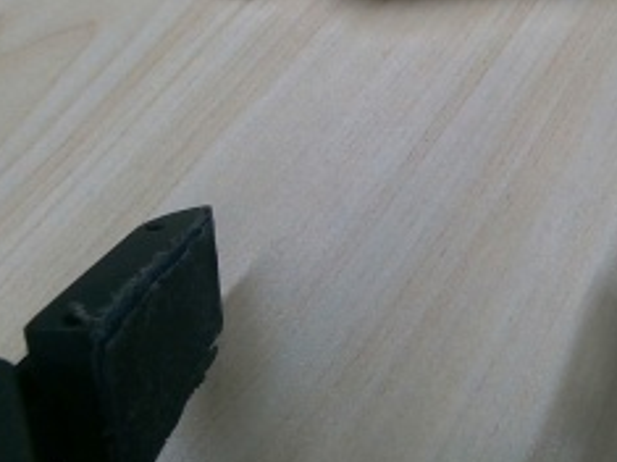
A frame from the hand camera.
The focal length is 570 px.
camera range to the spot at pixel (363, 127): 5 inches
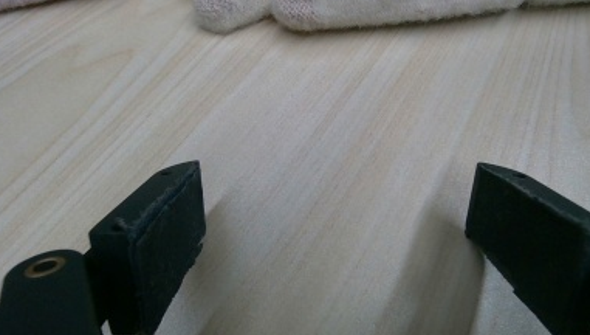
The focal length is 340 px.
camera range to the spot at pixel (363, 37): 5 inches
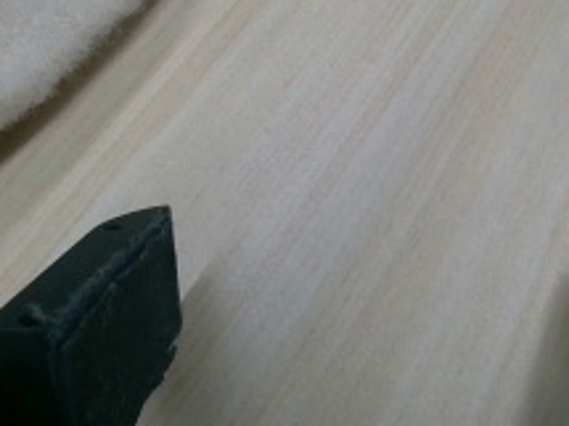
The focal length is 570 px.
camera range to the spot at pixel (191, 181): 5 inches
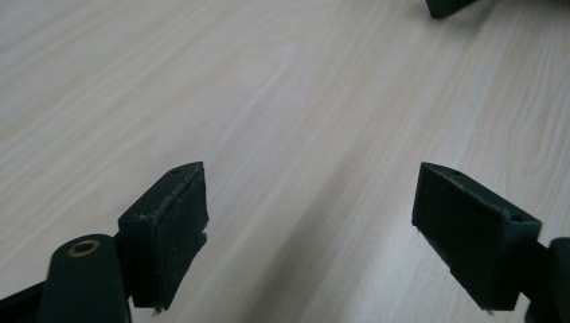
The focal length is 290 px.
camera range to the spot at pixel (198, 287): 5 inches
